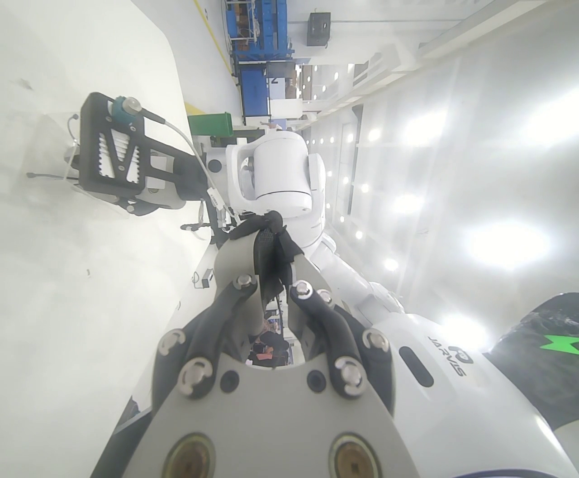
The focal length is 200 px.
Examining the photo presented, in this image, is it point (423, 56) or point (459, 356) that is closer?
point (459, 356)

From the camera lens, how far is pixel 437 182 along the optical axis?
397.7cm

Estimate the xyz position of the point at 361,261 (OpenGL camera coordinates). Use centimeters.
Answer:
(245.9, -72.3, -595.4)

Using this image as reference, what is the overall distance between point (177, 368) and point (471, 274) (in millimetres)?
4951

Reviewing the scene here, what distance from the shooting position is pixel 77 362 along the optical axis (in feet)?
0.778

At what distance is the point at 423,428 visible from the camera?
0.973ft

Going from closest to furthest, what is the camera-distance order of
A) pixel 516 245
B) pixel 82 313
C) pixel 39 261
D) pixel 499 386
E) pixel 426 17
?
1. pixel 39 261
2. pixel 82 313
3. pixel 499 386
4. pixel 516 245
5. pixel 426 17

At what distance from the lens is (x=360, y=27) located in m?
4.049

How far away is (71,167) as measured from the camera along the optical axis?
248 mm

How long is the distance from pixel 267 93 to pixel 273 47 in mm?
931

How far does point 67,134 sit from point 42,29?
0.364 feet

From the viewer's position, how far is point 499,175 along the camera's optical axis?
3160 millimetres

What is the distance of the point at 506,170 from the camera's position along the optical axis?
307.8cm

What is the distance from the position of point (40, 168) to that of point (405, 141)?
18.725ft

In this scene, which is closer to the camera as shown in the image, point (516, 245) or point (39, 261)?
point (39, 261)

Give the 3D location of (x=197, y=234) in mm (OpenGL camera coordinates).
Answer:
(-261, 9, -649)

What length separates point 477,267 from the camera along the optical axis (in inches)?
136.83
